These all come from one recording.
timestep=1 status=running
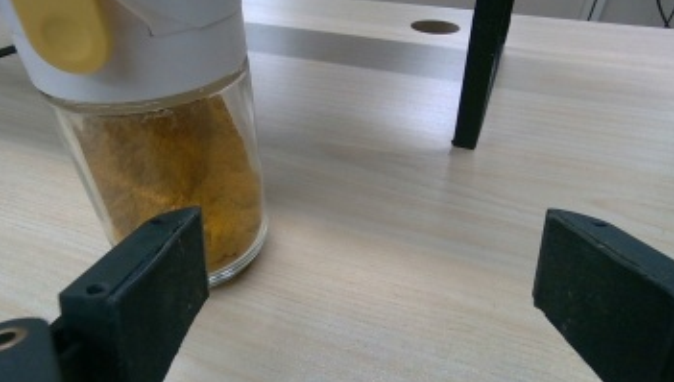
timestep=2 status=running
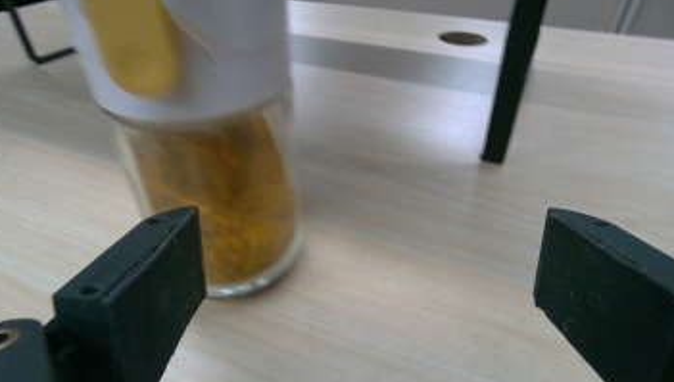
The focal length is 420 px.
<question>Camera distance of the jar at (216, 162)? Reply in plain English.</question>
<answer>The jar at (216, 162) is at a depth of 11.5 cm.</answer>
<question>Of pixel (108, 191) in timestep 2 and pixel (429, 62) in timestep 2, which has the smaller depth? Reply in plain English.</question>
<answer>For pixel (108, 191) in timestep 2 versus pixel (429, 62) in timestep 2, closer to the camera is pixel (108, 191) in timestep 2.</answer>
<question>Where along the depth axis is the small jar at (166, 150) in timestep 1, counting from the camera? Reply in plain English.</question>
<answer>By my estimate, the small jar at (166, 150) in timestep 1 is 10.8 cm from the camera.</answer>
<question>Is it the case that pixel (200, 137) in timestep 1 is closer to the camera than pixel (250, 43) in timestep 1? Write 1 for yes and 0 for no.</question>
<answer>1</answer>
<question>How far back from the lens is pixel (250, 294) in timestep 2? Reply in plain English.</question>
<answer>The range from the camera to pixel (250, 294) in timestep 2 is 15.7 cm.</answer>
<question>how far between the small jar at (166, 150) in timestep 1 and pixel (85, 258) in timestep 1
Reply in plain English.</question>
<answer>Measured point to point, the small jar at (166, 150) in timestep 1 and pixel (85, 258) in timestep 1 are 8.6 cm apart.</answer>
